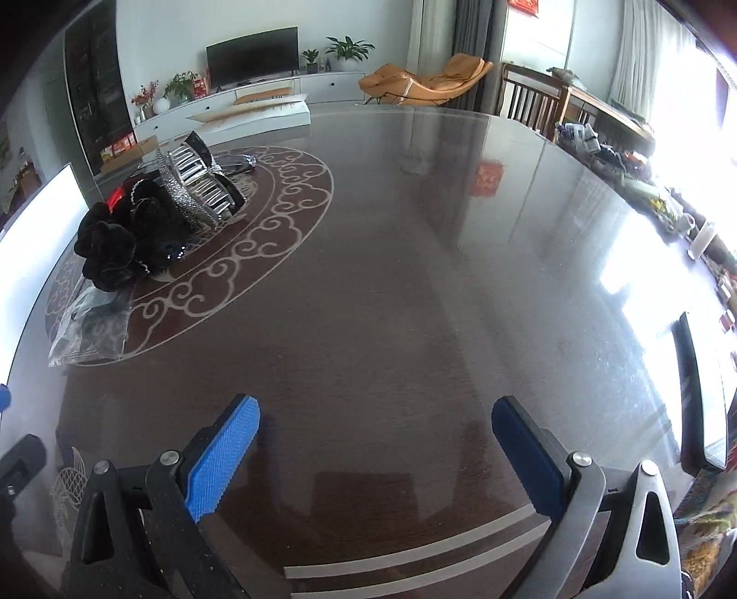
**How far does the surface at (x=388, y=488) sit from the surface at (x=520, y=347)?**
10.2cm

**What distance separates the silver hair clip at (x=198, y=184) from the camera?**
17.6cm

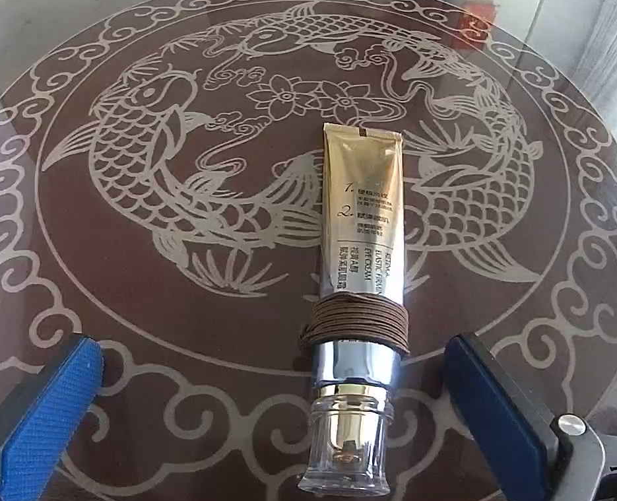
**How far does the surface at (x=286, y=148) sit from the gold eye-cream tube at (x=363, y=227)?**
5.7cm

**What distance separates the gold eye-cream tube at (x=363, y=227) from the camera?**
12.2cm

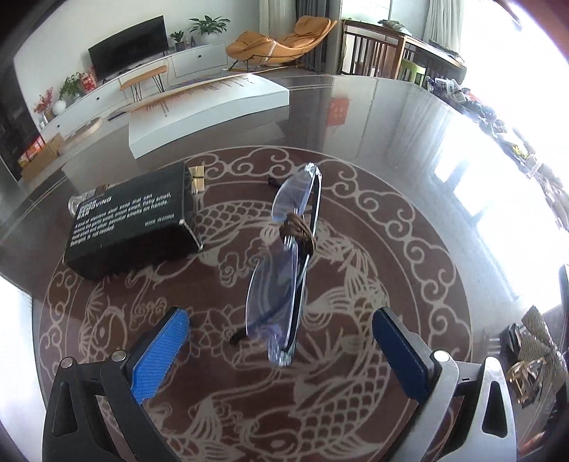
**How far does the round patterned table at (x=409, y=149) sit from the flat white box at (x=210, y=109)?**
23.5cm

**What distance separates the flat white box at (x=210, y=109) from the camera?**
20.4cm

